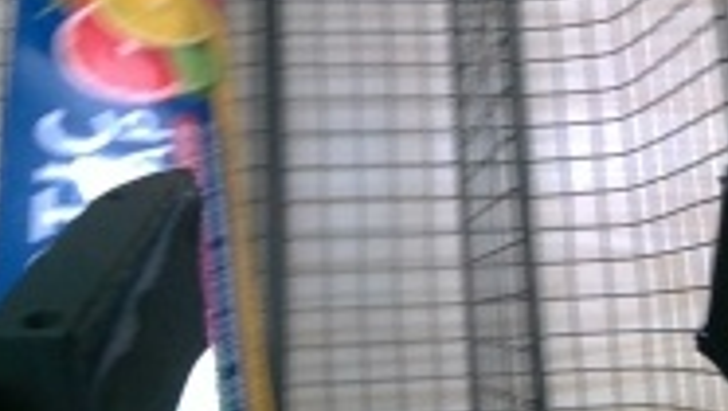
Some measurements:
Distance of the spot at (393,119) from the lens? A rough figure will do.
351 mm
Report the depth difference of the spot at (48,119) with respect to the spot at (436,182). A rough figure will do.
-164 mm
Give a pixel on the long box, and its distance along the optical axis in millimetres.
(123,154), 185 mm
